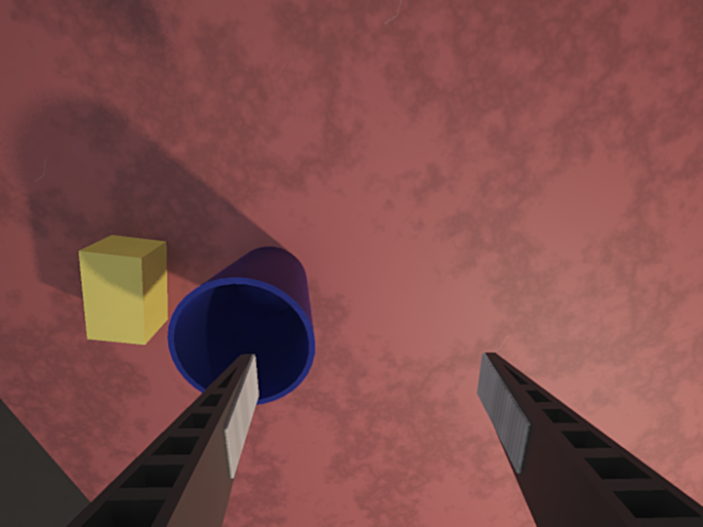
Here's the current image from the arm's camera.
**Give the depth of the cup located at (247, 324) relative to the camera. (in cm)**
Approximately 24.8 cm.

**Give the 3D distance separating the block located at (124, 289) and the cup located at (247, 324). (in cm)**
Approximately 7.3 cm.

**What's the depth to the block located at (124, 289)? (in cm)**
Approximately 22.6 cm.

